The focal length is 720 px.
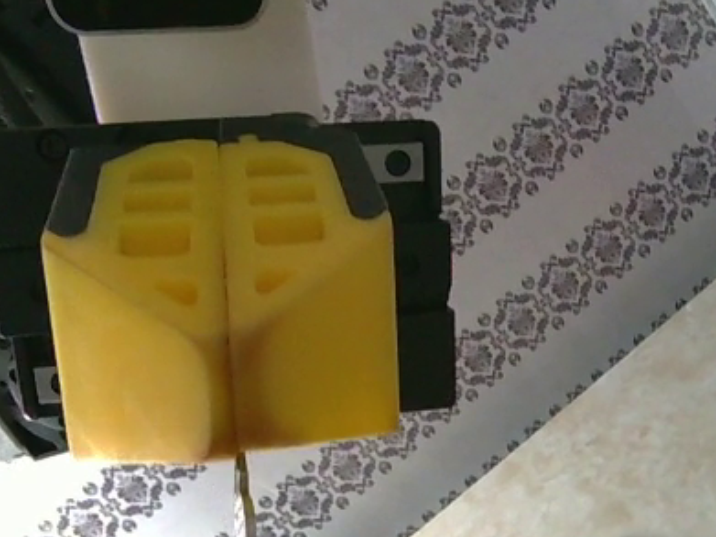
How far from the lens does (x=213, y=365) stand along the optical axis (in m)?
0.082

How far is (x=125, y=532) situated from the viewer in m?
0.710

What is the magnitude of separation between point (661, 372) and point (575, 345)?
13.3cm

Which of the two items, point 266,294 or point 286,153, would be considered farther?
point 286,153

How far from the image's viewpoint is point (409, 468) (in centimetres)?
76.5

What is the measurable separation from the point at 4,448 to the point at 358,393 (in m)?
0.232

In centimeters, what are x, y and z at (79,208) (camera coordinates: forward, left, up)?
(10.7, 4.2, 0.9)

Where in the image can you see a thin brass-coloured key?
(240, 490)

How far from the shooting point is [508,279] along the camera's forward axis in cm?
75.9

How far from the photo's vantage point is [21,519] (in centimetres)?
68.7

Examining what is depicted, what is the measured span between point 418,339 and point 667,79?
2.300 feet

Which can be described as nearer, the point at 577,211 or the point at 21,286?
the point at 21,286

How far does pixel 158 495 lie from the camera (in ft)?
2.335

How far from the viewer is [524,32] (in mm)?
727

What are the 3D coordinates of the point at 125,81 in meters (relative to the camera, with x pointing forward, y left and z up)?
(0.154, 0.050, 0.040)

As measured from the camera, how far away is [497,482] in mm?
679

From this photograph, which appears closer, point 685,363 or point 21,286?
point 21,286

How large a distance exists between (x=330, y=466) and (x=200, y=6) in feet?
2.157
